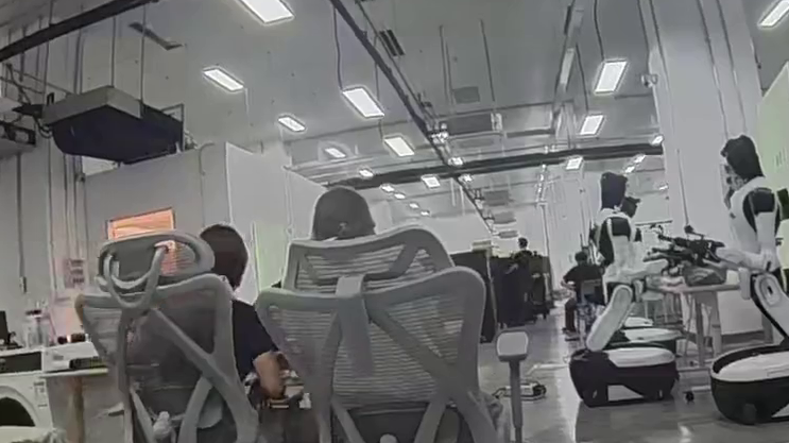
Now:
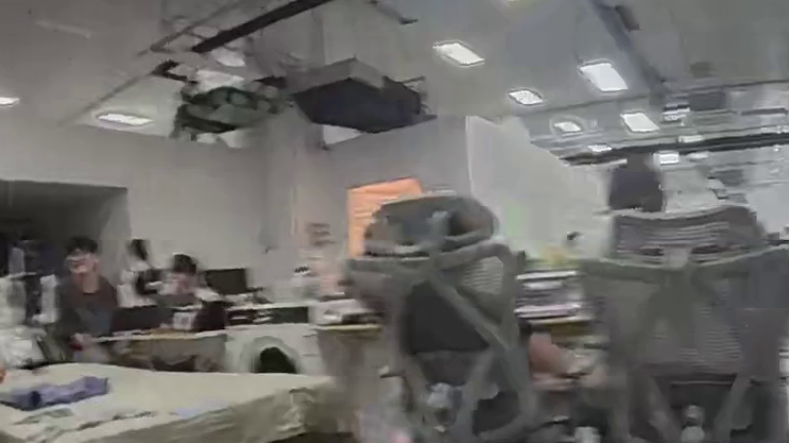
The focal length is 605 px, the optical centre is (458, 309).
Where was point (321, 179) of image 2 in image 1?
[77, 213]
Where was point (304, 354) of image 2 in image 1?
[36, 403]
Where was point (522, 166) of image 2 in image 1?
[283, 194]
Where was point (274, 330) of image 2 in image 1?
[8, 379]
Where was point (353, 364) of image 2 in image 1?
[79, 412]
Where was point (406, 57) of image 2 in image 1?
[167, 84]
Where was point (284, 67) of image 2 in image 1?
[41, 95]
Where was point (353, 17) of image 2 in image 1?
[113, 41]
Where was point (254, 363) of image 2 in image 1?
out of view
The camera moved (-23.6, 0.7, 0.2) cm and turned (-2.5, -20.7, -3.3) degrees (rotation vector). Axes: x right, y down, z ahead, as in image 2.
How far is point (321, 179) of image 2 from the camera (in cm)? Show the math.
Same point in image 1: (77, 213)
Lens distortion: too large to triangulate
Depth ≈ 832.7 cm
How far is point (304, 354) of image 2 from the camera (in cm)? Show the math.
Same point in image 1: (36, 403)
Lens distortion: too large to triangulate
Depth ≈ 273.6 cm
